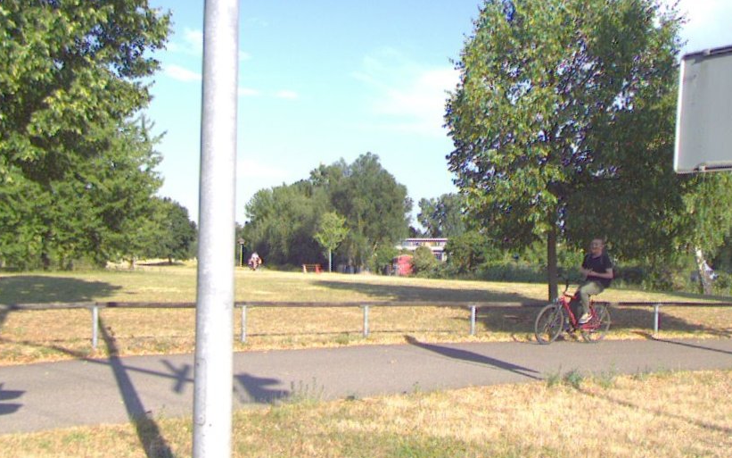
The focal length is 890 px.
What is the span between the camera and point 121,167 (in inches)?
1572

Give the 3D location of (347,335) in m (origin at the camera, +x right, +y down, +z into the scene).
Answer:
(-0.33, 1.73, 14.87)

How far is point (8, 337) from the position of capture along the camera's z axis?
13.0 meters

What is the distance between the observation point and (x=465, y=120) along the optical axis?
19.1 m

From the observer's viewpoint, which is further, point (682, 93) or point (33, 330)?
point (33, 330)

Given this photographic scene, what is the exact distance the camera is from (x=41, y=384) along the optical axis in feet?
30.9

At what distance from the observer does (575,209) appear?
18.6 metres

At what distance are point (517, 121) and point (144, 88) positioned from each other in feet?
23.9

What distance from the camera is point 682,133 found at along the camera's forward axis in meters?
8.80

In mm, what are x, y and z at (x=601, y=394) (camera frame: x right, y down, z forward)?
(2673, 1818, 10243)

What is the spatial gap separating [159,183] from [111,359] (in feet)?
104

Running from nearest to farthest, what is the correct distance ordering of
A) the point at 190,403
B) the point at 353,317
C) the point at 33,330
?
the point at 190,403
the point at 33,330
the point at 353,317

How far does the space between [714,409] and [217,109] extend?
23.6 ft

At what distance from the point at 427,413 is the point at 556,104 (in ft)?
34.6

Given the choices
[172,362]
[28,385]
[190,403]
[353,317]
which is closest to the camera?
[190,403]

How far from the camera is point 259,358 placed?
12.1 m

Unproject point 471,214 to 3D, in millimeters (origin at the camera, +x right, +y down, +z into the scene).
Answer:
(2174, -272, 18826)

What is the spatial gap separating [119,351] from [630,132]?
34.4ft

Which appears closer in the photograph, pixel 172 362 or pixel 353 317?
pixel 172 362

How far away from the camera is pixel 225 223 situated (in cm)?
418

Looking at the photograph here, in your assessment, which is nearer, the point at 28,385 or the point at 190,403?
the point at 190,403

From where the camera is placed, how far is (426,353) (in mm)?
13290

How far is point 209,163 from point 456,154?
17625mm
